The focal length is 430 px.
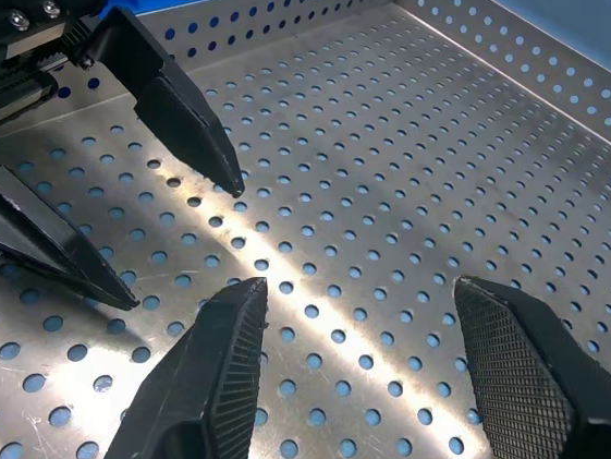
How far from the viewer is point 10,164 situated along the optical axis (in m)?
0.204

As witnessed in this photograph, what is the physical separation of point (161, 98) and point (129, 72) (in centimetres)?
1.5

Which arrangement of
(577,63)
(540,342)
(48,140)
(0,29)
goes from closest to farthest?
1. (540,342)
2. (0,29)
3. (48,140)
4. (577,63)

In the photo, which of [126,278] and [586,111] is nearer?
[126,278]

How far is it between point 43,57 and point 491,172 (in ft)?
0.865

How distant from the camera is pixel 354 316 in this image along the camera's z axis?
202 millimetres

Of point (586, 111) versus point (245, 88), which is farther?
point (586, 111)

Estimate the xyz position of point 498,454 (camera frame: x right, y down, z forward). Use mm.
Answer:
(35, 41, 76)

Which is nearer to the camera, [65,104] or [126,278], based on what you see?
[126,278]

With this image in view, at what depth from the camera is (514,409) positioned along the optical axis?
7.1 centimetres

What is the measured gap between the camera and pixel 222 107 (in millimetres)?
268

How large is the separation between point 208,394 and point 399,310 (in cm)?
15.9

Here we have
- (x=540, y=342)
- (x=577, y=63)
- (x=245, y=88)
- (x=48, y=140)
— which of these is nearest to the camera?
(x=540, y=342)

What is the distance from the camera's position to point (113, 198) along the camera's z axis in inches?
8.12

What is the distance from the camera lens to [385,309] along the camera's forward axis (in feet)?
0.681

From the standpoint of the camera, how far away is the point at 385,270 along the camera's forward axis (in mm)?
222

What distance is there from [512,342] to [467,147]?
25.8cm

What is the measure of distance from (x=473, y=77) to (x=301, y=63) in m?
0.158

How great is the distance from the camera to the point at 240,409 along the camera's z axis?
0.073 m

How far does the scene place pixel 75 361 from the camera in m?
0.160

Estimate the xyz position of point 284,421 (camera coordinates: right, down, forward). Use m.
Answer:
(-0.008, 0.074, 0.165)

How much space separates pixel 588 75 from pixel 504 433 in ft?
1.234

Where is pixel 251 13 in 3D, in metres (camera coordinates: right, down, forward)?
(-0.036, -0.144, 0.292)
